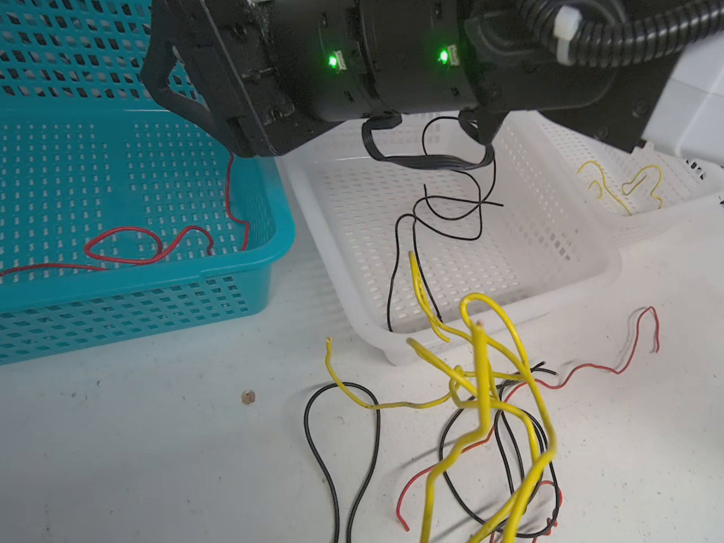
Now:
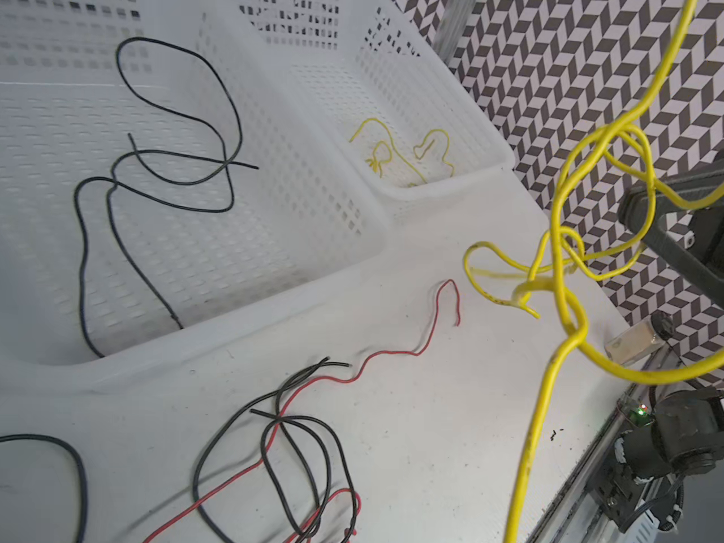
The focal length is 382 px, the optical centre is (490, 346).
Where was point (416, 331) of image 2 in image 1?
[616, 352]
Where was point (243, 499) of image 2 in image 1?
[471, 468]
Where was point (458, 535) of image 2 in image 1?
out of view
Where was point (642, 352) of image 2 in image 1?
out of view
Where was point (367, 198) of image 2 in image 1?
[594, 228]
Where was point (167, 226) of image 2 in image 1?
[436, 250]
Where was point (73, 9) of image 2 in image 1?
hidden
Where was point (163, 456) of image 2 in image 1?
[424, 418]
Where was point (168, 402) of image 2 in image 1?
[429, 378]
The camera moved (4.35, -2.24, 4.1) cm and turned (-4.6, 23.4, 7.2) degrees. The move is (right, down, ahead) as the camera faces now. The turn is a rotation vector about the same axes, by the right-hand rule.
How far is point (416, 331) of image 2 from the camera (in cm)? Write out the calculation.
Match in image 1: (616, 352)
Lens distortion: small
With the camera's turn undone = (616, 352) rotated by (4.6, -23.4, -7.2) degrees = (454, 316)
Disparity in x = 454 - 416 = 38 px
Pixels from centre = 454 - 490 = -36 px
Depth = (focal length · move right - pixels from centre · move ahead) / disparity = (382 · 4.35 - (-36) · 4.1) / 38 = (1661.7 - (-147.6)) / 38 = 1809.3 / 38 = 47.6 cm
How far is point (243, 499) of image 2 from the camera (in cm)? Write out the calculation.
Match in image 1: (471, 468)
Lens distortion: small, but non-square pixels can throw off triangulation
Depth ≈ 29.9 cm
